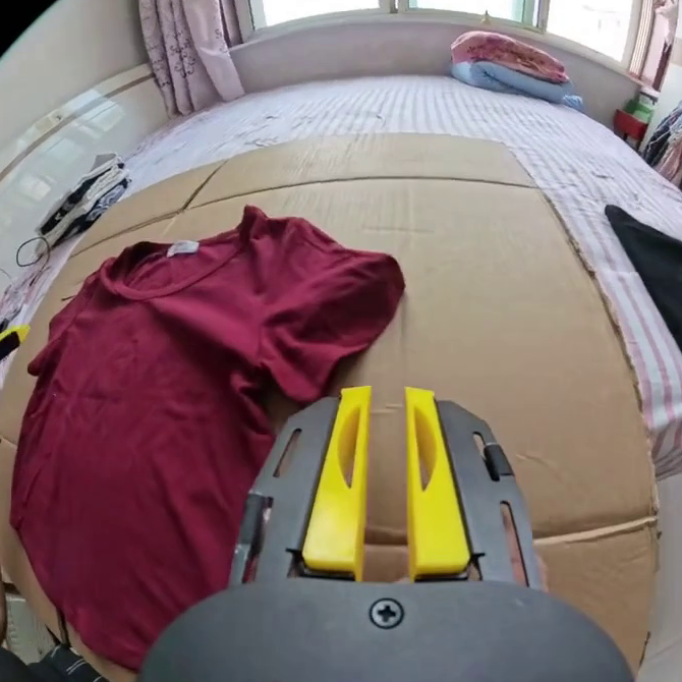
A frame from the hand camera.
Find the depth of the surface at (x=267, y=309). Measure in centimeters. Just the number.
28.6
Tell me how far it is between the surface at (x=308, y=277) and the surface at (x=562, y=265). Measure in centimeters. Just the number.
30.0
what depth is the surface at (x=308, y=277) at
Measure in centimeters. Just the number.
29.8
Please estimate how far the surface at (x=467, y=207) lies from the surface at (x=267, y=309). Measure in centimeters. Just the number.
30.0
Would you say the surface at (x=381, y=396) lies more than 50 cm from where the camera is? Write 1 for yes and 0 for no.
0
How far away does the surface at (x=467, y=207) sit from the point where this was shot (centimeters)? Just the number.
35.5
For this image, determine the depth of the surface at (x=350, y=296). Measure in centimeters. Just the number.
26.1
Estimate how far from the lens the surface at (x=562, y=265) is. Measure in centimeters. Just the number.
27.6
